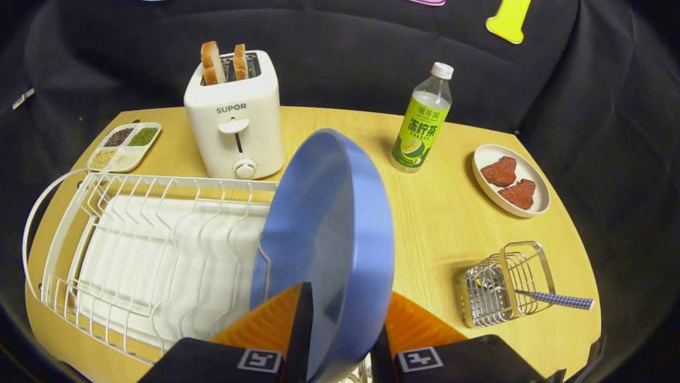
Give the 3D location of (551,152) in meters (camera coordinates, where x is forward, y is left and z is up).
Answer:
(0.689, -0.787, 0.163)

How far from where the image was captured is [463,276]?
0.293 meters

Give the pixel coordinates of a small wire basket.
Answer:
[506,283]

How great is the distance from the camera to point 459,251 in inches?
13.24

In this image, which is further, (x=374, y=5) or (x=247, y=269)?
(x=374, y=5)

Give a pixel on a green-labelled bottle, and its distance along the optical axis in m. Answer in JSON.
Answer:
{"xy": [421, 122], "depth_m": 0.352}

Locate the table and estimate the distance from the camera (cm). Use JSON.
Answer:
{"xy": [450, 223], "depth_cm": 37.1}

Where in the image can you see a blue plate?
(330, 238)

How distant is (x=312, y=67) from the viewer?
53.1cm

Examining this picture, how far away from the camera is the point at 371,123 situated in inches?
20.32

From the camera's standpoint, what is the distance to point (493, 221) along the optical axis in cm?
38.2

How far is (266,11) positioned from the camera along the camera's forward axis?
1.283ft

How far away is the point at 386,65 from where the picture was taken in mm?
548

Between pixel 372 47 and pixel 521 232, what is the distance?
1.827ft

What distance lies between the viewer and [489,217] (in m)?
0.388

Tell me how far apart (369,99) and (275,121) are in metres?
0.392

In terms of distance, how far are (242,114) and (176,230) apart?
0.195 m

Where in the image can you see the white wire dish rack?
[148,254]

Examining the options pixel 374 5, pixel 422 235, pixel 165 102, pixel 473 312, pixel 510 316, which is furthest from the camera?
pixel 165 102

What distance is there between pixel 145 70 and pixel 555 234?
3.480ft

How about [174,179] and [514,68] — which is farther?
[514,68]

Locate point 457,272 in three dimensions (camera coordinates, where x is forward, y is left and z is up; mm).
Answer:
(313, -165, -132)

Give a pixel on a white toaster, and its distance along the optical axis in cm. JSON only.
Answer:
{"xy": [235, 118], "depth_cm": 27.4}
